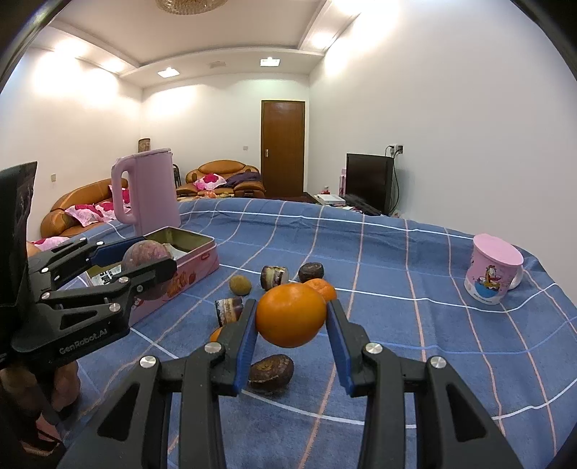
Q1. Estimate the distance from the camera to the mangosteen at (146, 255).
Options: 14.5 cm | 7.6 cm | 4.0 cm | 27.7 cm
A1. 14.5 cm

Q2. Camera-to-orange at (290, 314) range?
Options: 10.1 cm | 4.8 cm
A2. 10.1 cm

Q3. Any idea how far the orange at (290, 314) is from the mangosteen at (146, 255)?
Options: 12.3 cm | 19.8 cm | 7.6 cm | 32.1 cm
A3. 12.3 cm

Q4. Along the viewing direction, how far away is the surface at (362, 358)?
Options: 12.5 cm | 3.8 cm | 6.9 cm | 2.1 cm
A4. 6.9 cm

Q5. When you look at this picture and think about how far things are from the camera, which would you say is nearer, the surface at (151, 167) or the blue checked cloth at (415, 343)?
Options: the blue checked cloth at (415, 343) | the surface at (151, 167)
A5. the blue checked cloth at (415, 343)

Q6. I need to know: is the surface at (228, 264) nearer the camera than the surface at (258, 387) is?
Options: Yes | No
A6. No

